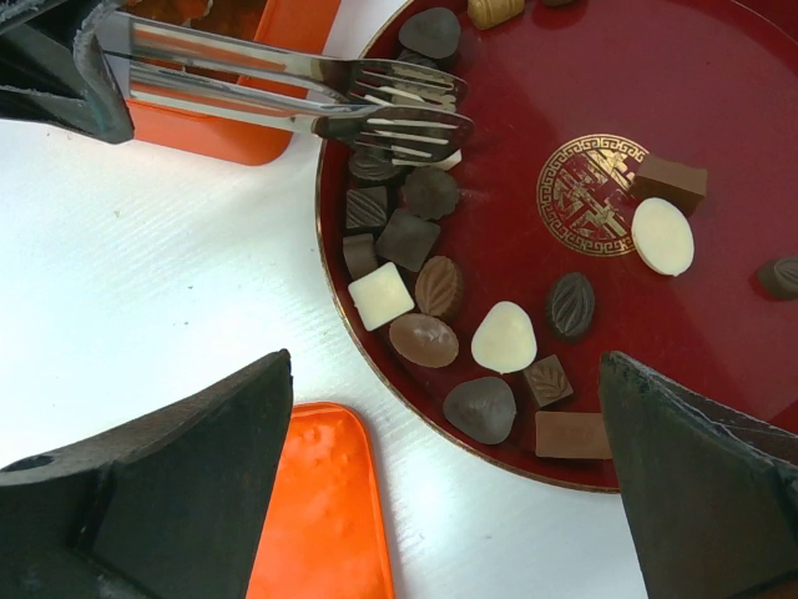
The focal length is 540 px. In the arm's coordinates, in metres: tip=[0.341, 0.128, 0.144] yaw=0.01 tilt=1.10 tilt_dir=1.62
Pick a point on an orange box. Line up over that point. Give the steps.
Orange box: pixel (258, 140)
Spot straight below the gripper: (463, 385)
Offset right in the picture ≈ -0.114 m
Offset up in the picture ≈ 0.134 m
Picture right, in the arm's axes = (cos(yaw), sin(yaw)) = (cos(0.01), sin(0.01)) = (1.000, 0.010)
Picture up, in the arm's axes = (-sin(yaw), cos(yaw)) = (-0.010, 1.000)
Move = offset right * picture right + offset up * picture up = -0.114 * (1.000, 0.010) + 0.134 * (-0.010, 1.000) = (-0.115, 0.133) m
Goal = tip + move = (0.341, 0.128) + (-0.115, 0.133) = (0.226, 0.261) m
Distance to move = sqrt((-0.115)^2 + 0.133^2) = 0.176 m
Lined up before moving (within 0.02 m)? 0.176 >= 0.02, so no
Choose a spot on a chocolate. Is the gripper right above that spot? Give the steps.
Chocolate: pixel (479, 404)
Spot straight below the gripper: (463, 385)
Offset right in the picture ≈ 0.007 m
Offset up in the picture ≈ -0.009 m
Picture right, in the arm's axes = (cos(yaw), sin(yaw)) = (cos(0.01), sin(0.01)) = (1.000, 0.010)
Picture up, in the arm's axes = (-sin(yaw), cos(yaw)) = (-0.010, 1.000)
Move = offset right * picture right + offset up * picture up = 0.007 * (1.000, 0.010) + (-0.009) * (-0.010, 1.000) = (0.007, -0.009) m
Goal = tip + move = (0.341, 0.128) + (0.007, -0.009) = (0.348, 0.119) m
Distance to move = sqrt(0.007^2 + (-0.009)^2) = 0.011 m
Lined up (within 0.02 m)? 0.011 < 0.02, so yes
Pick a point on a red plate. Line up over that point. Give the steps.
Red plate: pixel (749, 87)
Spot straight below the gripper: (463, 385)
Offset right in the picture ≈ 0.158 m
Offset up in the picture ≈ 0.162 m
Picture right, in the arm's axes = (cos(yaw), sin(yaw)) = (cos(0.01), sin(0.01)) = (1.000, 0.010)
Picture up, in the arm's axes = (-sin(yaw), cos(yaw)) = (-0.010, 1.000)
Move = offset right * picture right + offset up * picture up = 0.158 * (1.000, 0.010) + 0.162 * (-0.010, 1.000) = (0.156, 0.164) m
Goal = tip + move = (0.341, 0.128) + (0.156, 0.164) = (0.497, 0.292) m
Distance to move = sqrt(0.156^2 + 0.164^2) = 0.226 m
Lined up before moving (within 0.02 m)? 0.226 >= 0.02, so no
